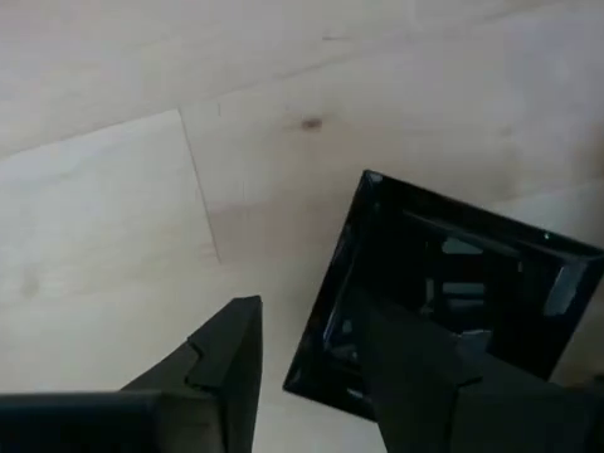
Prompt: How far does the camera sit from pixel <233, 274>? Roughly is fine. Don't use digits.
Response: Twelve centimetres

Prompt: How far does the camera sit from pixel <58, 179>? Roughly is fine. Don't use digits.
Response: Twelve centimetres

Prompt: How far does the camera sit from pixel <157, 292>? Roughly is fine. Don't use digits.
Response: Thirteen centimetres

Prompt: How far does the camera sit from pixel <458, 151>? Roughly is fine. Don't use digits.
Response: Twelve centimetres

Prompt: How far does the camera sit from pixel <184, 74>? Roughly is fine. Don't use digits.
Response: Eleven centimetres

